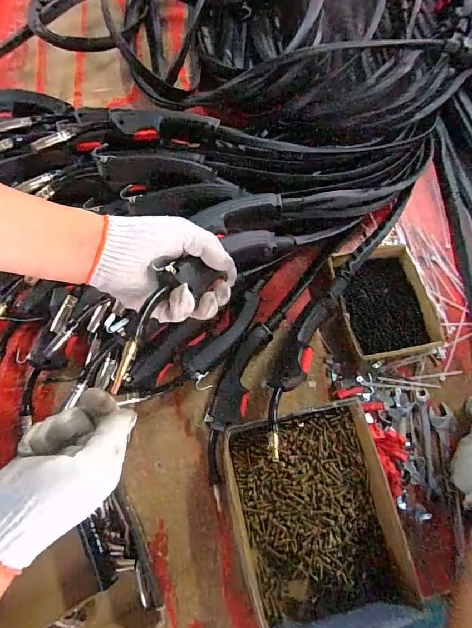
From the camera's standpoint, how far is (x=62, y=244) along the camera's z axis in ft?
1.112

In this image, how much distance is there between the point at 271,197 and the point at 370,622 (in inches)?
20.91

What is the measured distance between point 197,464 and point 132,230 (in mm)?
342

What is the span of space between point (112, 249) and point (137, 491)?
33.4 centimetres

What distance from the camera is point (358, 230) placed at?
0.671 m

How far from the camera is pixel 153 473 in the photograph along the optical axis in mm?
517

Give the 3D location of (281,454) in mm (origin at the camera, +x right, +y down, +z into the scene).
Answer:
(61, 191, 512)

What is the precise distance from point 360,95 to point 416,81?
0.408ft

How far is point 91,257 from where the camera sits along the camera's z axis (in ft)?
1.141

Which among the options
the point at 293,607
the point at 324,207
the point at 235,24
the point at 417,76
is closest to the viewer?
the point at 293,607

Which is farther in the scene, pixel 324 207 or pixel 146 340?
pixel 324 207

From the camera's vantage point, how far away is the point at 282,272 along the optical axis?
63.2 cm

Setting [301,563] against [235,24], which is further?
[235,24]

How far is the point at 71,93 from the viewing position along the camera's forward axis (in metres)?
0.736

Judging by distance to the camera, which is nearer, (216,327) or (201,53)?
(216,327)

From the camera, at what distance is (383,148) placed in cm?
65.2

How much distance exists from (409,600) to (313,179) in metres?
0.592

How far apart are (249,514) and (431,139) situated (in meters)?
0.694

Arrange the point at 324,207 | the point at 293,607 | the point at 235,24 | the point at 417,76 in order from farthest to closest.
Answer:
the point at 235,24 > the point at 417,76 > the point at 324,207 > the point at 293,607

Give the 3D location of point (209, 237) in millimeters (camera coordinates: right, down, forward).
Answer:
(-27, -78, 384)

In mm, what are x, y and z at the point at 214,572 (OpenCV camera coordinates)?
(-28, 332, 485)

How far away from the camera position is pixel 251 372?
1.890 ft

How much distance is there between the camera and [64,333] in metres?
0.482
